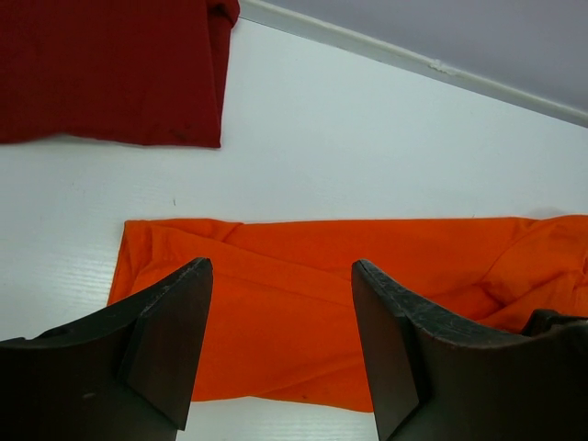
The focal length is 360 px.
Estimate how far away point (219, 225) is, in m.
0.362
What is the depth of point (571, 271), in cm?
47.1
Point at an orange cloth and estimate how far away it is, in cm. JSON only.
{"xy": [282, 339], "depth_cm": 35.1}
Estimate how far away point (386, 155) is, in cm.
44.5
